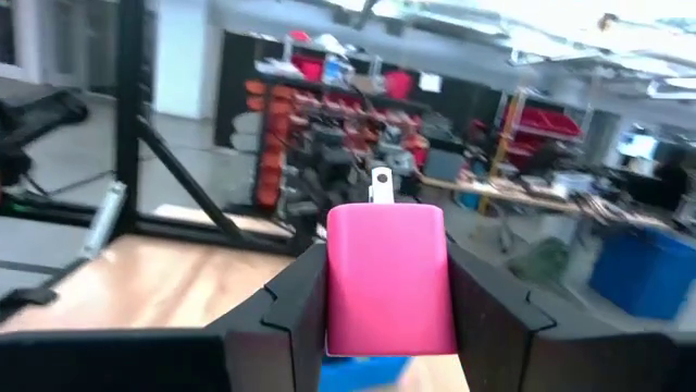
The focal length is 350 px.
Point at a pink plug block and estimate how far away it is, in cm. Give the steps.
Pixel: (389, 301)
Edge pixels: (392, 204), (392, 355)
Size in the image = 355 - 204 = 151 px
Real size ≈ 3.8 cm
Depth = focal length * real size / size in the image = 350 * 3.8 / 151 = 8.8 cm
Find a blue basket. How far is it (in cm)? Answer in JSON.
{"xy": [359, 374], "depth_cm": 42.2}
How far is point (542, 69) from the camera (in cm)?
403.7
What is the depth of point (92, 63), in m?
4.248
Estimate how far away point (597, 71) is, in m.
4.002
